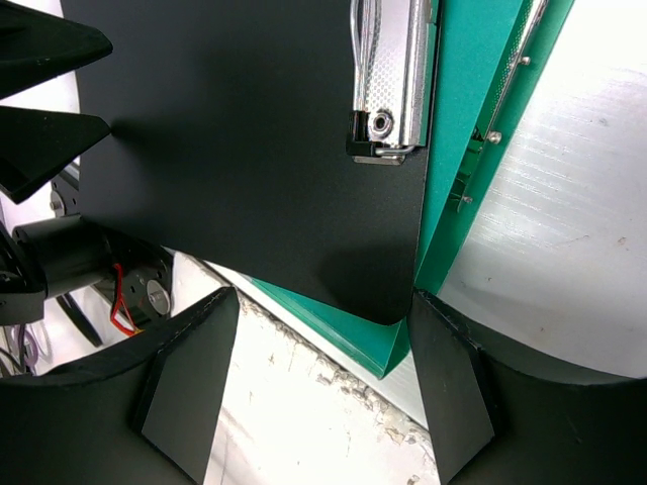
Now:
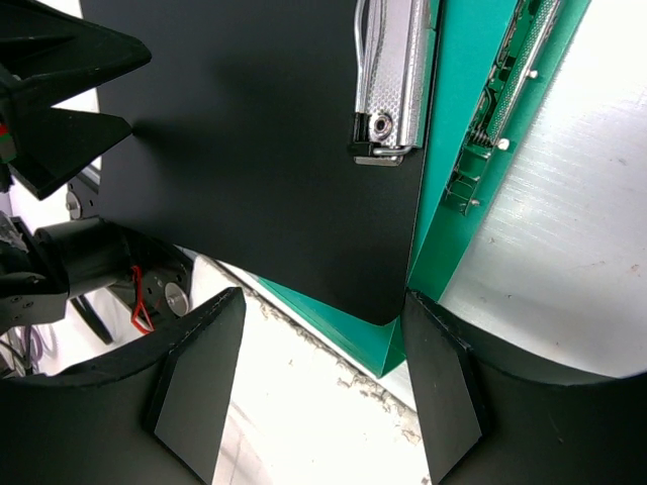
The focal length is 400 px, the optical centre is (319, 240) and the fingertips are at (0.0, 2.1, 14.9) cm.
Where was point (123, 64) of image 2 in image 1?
[79, 54]
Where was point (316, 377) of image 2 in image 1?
[298, 374]
